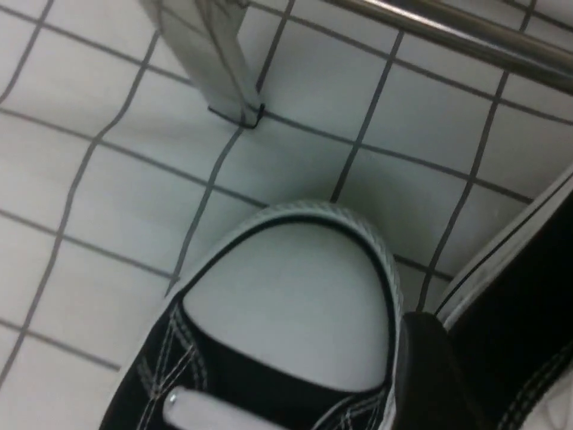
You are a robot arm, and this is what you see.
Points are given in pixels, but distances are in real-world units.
Prompt: dist the spot at (324, 159) to the spot at (116, 21)? Use a full sentence.
Response: The distance of the spot at (324, 159) from the spot at (116, 21) is about 10.6 centimetres.

Prompt: If I'm looking through this camera, how far away is the spot at (324, 159)? Use a full sentence.
Response: The spot at (324, 159) appears at a camera distance of 22.1 centimetres.

Prompt: Next: the spot at (434, 373) or the spot at (461, 34), which is closer to the camera? Use a full sentence.
Response: When the spot at (434, 373) and the spot at (461, 34) are compared by distance to the camera, the closer is the spot at (434, 373).

Prompt: Which one is more distant from the lens: the spot at (197, 364) or the spot at (205, 179)? Use a full sentence.
Response: Between the spot at (205, 179) and the spot at (197, 364), the one that lies farther from the camera is the spot at (205, 179).

Prompt: Now find how far the spot at (434, 373) is from the spot at (205, 179). Use a full sentence.
Response: The distance separating the spot at (205, 179) and the spot at (434, 373) is roughly 14.8 centimetres.

Prompt: How far apart, point to point, are the spot at (148, 370) and the spot at (197, 364)? Use a full sentence.
Response: From the spot at (148, 370) to the spot at (197, 364) it is 2.0 centimetres.

Prompt: As seen in the photo, which lies farther from the camera: the spot at (148, 370) or the spot at (116, 21)? Use a full sentence.
Response: Measured from the camera, the farther of the spot at (148, 370) and the spot at (116, 21) is the spot at (116, 21).

